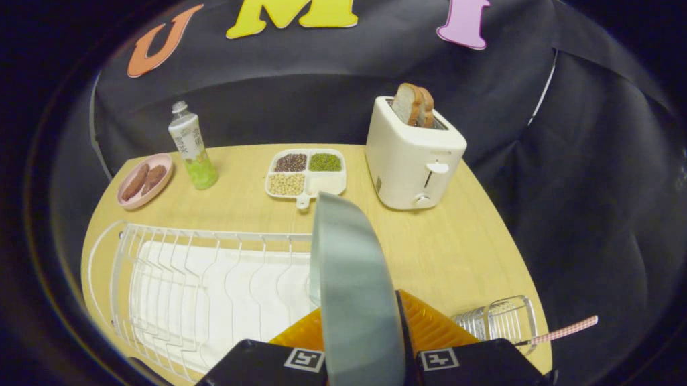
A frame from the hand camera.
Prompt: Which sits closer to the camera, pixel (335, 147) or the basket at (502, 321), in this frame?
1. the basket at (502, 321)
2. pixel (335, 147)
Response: 1.

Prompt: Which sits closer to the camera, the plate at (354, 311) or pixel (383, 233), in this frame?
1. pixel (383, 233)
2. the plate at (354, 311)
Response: 2.

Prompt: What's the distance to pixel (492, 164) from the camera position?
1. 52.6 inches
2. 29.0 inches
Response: 2.

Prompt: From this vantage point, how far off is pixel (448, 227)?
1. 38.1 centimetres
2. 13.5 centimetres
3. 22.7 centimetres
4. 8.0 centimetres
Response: 1.

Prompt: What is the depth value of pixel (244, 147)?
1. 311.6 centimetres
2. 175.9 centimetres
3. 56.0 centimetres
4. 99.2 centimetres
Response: 3.

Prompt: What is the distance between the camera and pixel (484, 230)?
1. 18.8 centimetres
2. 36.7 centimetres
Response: 2.

